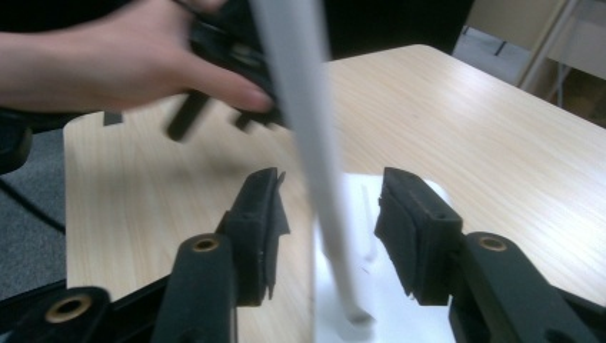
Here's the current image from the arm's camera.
[request] Now find how far point (163,120) is from point (122,57).
(A) 119 millimetres
(B) 185 millimetres
(C) 289 millimetres
(D) 450 millimetres
[reply] (B)
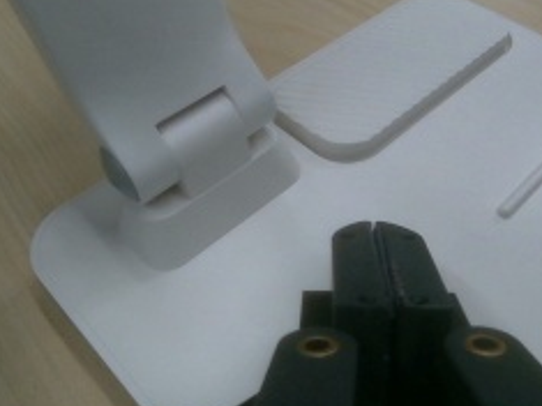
[request] Now find how far point (54,381) is from point (77,153).
(A) 80 millimetres
(B) 171 millimetres
[reply] (A)
